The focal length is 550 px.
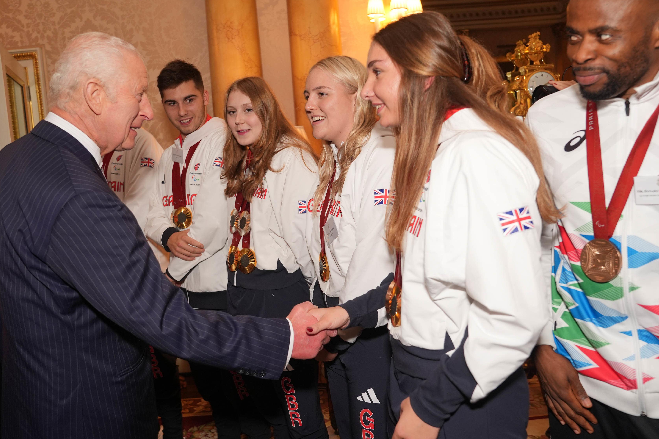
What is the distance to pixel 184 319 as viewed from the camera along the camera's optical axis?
1.48 meters

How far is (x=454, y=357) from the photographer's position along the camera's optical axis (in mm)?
1184

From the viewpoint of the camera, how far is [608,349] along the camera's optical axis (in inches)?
55.1

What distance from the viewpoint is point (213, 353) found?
151cm

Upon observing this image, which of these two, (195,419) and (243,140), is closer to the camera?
(243,140)

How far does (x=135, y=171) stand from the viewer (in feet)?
11.8

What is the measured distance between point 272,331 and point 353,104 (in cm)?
108

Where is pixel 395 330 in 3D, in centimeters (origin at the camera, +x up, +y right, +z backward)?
(-29, 17, -141)

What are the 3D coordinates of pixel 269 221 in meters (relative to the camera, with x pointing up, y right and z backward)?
(-0.01, -0.28, -2.53)

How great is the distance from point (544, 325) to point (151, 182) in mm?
2877

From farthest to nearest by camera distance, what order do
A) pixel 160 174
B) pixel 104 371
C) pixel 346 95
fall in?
pixel 160 174, pixel 346 95, pixel 104 371

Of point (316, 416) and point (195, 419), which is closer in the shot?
point (316, 416)

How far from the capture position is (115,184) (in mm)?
3600

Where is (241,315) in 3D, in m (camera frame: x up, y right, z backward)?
(-0.30, -0.27, -1.70)

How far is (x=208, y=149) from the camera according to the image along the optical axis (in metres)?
3.03

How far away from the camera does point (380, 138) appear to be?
2.02 meters

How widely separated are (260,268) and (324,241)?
18.1 inches

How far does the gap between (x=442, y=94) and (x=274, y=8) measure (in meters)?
3.86

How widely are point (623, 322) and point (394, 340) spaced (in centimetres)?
58

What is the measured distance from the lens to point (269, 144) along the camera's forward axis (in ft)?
8.74

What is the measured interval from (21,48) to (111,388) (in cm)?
459

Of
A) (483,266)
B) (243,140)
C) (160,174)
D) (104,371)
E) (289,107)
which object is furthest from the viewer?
(289,107)

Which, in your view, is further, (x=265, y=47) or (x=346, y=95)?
(x=265, y=47)
